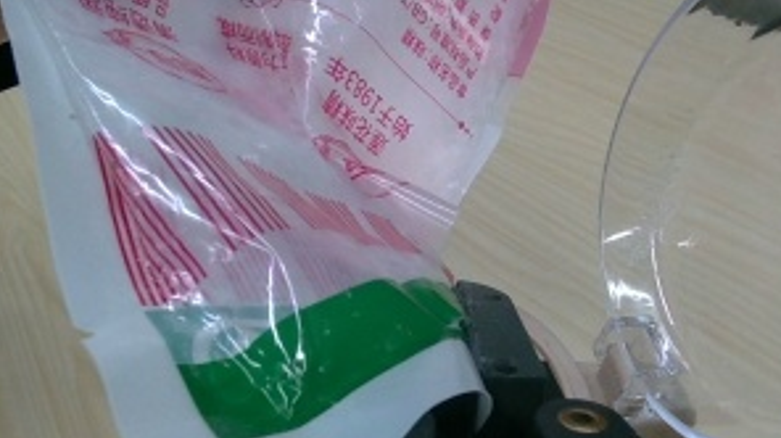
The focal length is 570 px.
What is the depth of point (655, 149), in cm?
12.3
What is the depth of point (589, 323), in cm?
25.9
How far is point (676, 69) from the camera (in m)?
0.111
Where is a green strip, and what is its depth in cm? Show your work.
Location: (262, 391)
Opposite edges: (306, 307), (344, 397)
Size in pixels = √((344 − 306)² + (397 − 307)²) = 98 px
Physical size ≈ 1.3 cm
Distance from the camera = focal length × physical size ÷ size in pixels = 570 × 1.3 ÷ 98 = 7.6 cm
